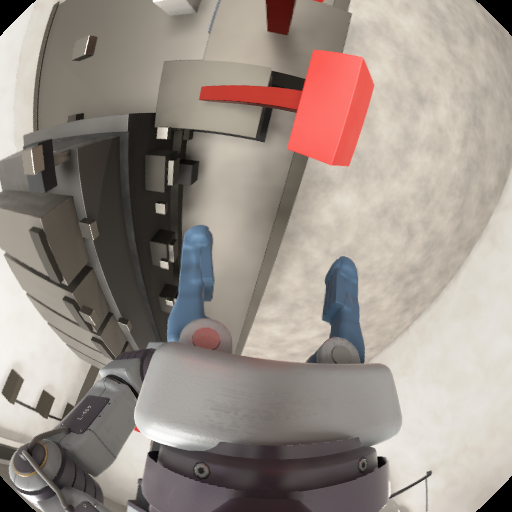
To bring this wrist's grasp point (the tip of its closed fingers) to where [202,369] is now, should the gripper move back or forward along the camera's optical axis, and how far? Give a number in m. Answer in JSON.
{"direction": "back", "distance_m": 0.082}

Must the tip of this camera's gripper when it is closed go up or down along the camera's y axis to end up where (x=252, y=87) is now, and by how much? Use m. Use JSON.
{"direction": "up", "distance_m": 0.288}

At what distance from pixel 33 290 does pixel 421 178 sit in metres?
2.416

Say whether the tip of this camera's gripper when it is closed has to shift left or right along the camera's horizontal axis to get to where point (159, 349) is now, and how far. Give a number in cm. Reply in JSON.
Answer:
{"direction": "left", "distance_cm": 3.4}

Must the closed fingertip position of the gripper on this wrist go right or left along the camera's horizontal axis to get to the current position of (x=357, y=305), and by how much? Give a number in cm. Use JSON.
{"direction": "right", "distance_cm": 4.1}

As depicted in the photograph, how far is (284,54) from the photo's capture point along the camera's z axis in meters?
0.281

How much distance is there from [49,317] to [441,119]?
269.2 centimetres

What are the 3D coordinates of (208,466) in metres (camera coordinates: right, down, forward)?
(-0.009, 0.038, 0.022)

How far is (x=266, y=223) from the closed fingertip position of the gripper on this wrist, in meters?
0.656

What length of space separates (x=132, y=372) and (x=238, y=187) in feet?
2.064

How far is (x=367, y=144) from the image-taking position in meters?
1.183

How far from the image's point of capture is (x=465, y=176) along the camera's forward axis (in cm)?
111.3

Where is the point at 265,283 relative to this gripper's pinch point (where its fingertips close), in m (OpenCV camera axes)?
(0.034, 0.129, 0.816)

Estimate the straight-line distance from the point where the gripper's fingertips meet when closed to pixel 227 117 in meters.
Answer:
0.413

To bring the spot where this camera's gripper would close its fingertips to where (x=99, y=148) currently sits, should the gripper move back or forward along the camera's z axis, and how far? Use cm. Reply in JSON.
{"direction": "forward", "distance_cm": 14.6}

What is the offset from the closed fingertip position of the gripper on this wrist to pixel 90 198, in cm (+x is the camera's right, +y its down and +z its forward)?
(-33.1, -11.1, 16.8)

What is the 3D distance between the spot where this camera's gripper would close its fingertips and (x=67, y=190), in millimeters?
418

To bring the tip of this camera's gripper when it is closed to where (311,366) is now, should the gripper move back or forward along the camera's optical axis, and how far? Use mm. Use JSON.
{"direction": "back", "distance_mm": 75}

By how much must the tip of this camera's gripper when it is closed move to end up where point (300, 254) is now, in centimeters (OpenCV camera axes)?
(39.4, -1.3, 169.8)

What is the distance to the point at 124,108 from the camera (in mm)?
495
